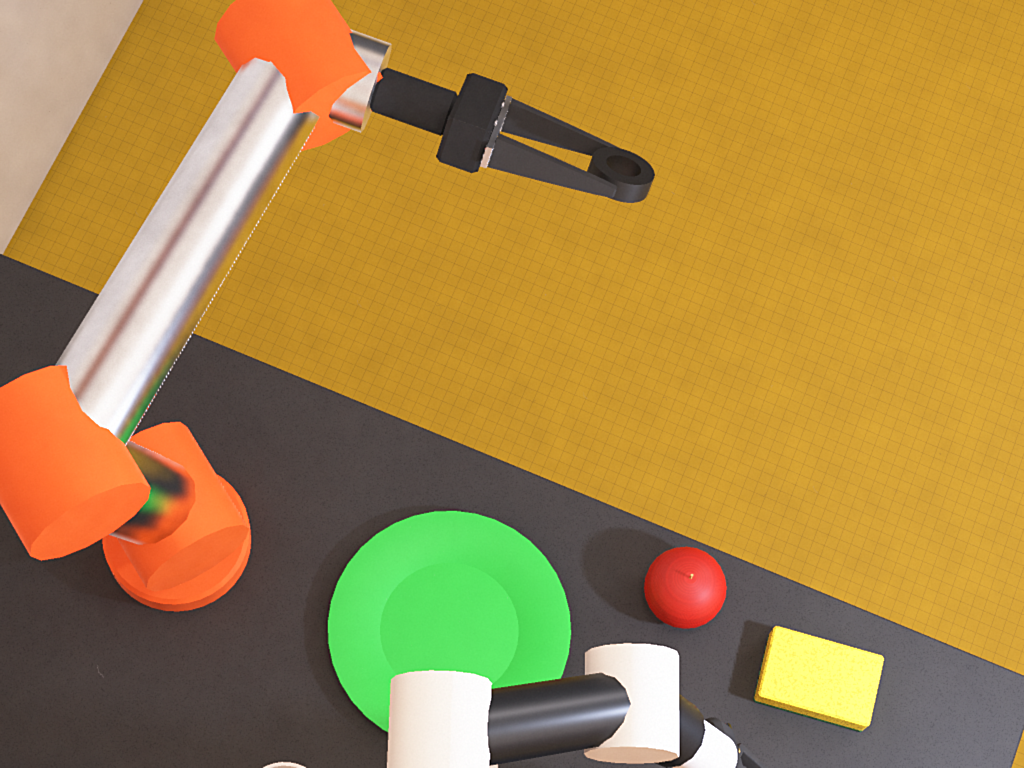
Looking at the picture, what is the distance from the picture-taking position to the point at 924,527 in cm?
287.2

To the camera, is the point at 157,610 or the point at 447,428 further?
the point at 447,428

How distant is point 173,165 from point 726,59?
834mm

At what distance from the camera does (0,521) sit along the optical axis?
198.3 centimetres

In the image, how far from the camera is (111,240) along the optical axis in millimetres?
2948

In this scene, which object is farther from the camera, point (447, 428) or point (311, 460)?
point (447, 428)

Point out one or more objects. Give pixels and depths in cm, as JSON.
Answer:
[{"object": "plate", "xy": [446, 608], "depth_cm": 197.5}]

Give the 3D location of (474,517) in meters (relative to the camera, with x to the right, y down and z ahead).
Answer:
(-0.036, 0.128, 1.998)

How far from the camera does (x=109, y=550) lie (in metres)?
1.944

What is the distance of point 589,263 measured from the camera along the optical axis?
2.980m

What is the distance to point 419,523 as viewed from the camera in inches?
78.47

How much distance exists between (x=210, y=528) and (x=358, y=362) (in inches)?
43.17

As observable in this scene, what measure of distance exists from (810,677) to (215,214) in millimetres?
711

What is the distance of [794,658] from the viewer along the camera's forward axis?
1950mm

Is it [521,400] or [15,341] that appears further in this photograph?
[521,400]

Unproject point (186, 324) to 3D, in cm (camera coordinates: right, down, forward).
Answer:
(-26.2, -4.8, 167.3)

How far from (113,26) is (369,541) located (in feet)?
4.236

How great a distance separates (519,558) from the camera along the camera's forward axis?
1.989m
